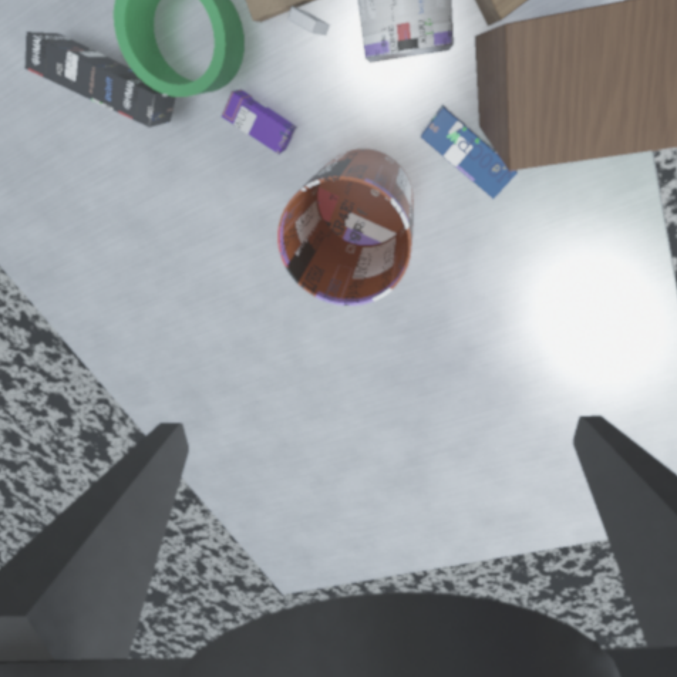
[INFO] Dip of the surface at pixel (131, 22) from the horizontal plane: 89°
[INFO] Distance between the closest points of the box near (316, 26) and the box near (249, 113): 3 in
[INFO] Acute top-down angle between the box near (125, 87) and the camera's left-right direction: 22°
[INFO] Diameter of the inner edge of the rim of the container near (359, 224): 4 in
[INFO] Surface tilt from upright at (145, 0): 0°
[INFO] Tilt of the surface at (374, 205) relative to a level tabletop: 0°
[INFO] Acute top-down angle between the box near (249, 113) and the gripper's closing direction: 33°
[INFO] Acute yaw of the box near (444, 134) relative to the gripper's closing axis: 38°
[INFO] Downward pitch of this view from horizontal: 57°
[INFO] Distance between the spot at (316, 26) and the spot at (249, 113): 4 in
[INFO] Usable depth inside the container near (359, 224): 5 in
